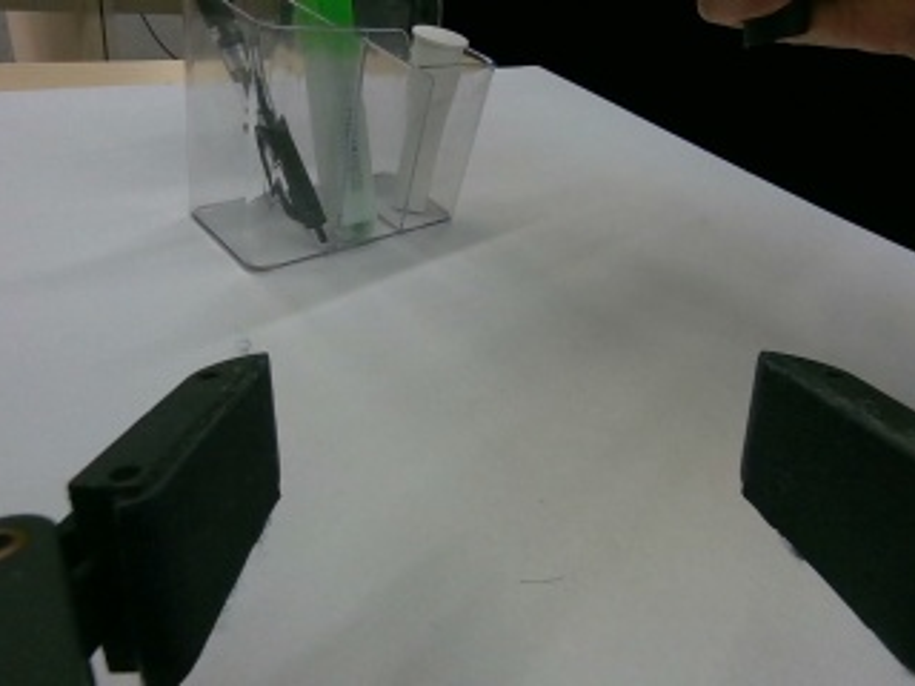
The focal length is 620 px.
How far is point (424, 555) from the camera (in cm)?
18.2
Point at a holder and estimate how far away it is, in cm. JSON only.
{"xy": [335, 107], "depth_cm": 24.1}
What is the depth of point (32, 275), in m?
0.23
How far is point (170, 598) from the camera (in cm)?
6.5
